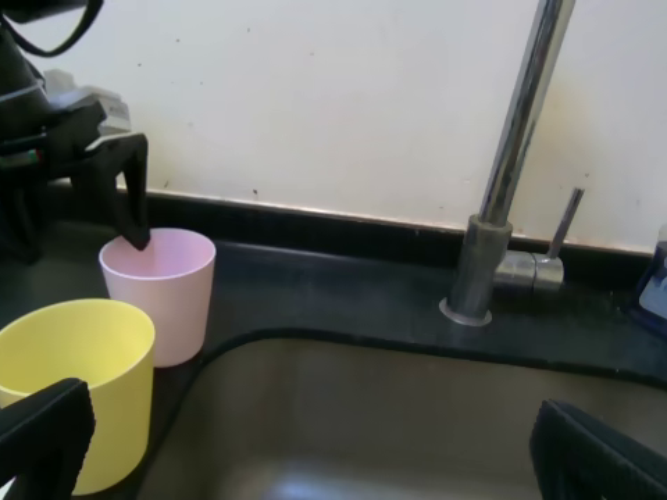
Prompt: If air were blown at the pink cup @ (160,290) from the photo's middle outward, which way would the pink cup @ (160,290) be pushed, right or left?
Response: left

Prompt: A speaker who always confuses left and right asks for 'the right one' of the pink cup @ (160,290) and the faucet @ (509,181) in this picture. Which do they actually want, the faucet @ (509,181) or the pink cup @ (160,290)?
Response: the pink cup

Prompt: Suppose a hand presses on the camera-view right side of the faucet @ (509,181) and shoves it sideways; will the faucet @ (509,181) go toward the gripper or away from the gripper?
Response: toward the gripper

